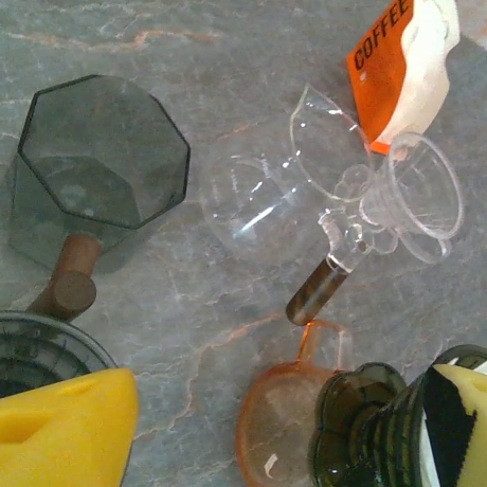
(1) Sweeping a vertical line from the image's left edge toward its right, would it reach the dark ribbed round vessel located at x=4, y=349 before the dark octagonal cup located at x=101, y=159?
(A) no
(B) yes
Solution: (B) yes
(2) Would the left-right distance between the dark octagonal cup located at x=101, y=159 and the dark ribbed round vessel located at x=4, y=349 start shrinking if the dark octagonal cup located at x=101, y=159 rolled toward the right of the picture?
(A) no
(B) yes
Solution: (A) no
